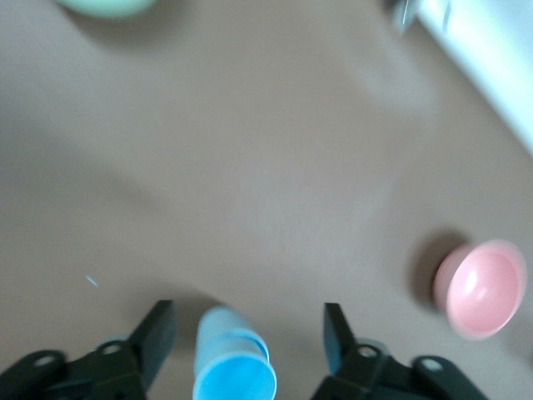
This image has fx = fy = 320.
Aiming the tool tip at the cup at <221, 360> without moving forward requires 0.030 m left and 0.076 m down.
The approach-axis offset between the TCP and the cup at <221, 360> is 0.096 m.
